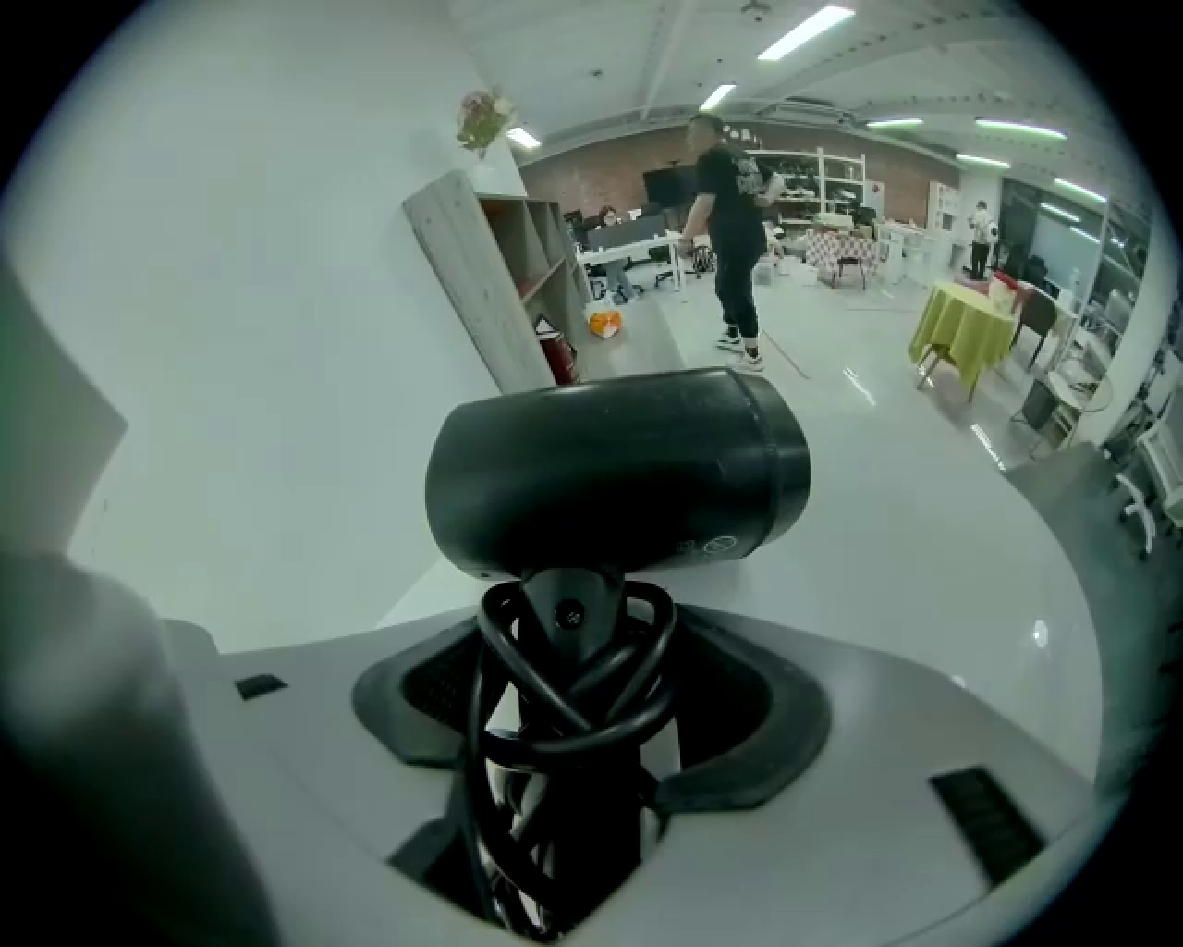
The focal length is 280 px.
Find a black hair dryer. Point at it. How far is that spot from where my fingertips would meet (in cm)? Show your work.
Where the fingertips would meet: at (572, 598), depth ≈ 10.7 cm
Black hair dryer: at (621, 470), depth ≈ 7.4 cm
Forward = object depth − fingertip depth = 7.4 − 10.7 = -3.3 cm
Right of the fingertips ≈ 1.6 cm
Down from the fingertips ≈ -5.2 cm
Straight-line distance = √(forward² + right² + down²) = √((-3.3)² + 1.6² + (-5.2)²) = 6.4 cm
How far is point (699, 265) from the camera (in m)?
3.75
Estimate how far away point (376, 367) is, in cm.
32.3
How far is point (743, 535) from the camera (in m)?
0.08
